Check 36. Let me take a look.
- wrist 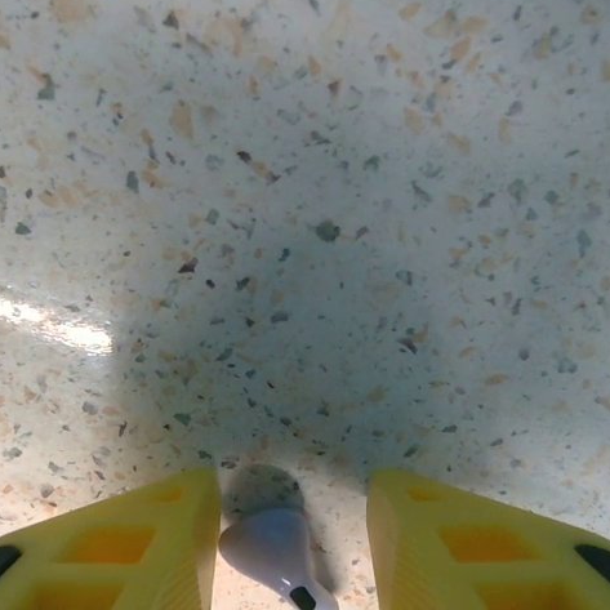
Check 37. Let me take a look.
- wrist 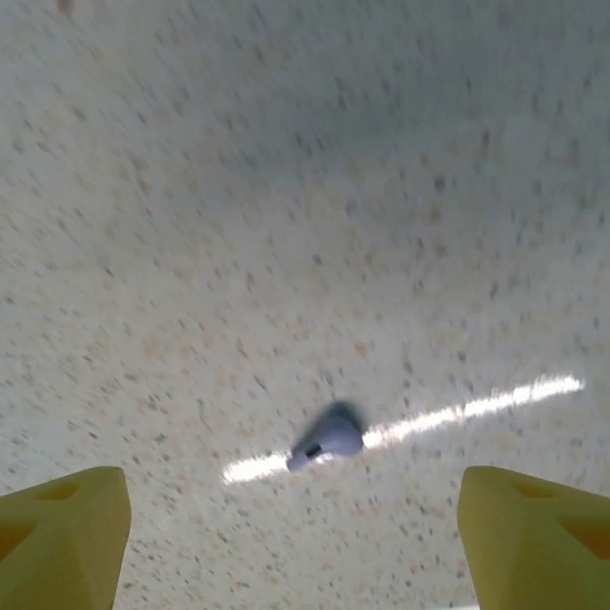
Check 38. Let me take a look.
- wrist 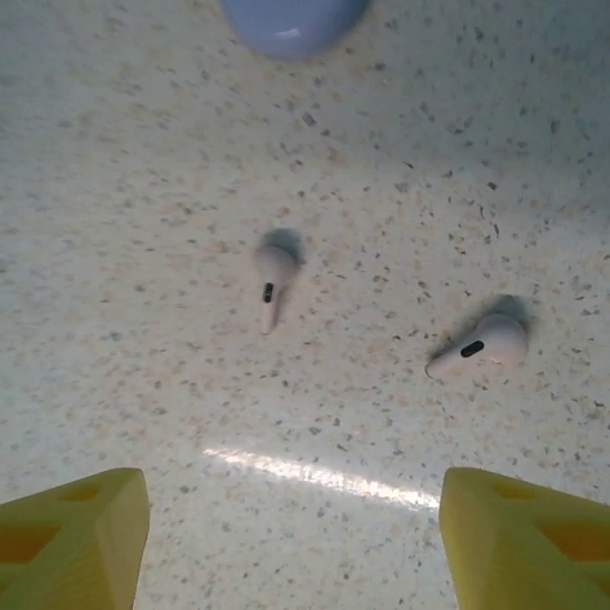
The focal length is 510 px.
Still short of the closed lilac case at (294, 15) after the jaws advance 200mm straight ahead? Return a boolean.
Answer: false
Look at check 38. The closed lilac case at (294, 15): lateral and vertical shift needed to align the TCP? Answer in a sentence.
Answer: Adjust 1mm right and 84mm up.
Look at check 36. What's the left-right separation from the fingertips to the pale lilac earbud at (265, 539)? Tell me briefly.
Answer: Roughly 5mm left for the pale lilac earbud at (265, 539).
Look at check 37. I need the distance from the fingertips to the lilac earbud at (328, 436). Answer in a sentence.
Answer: It's 92mm.
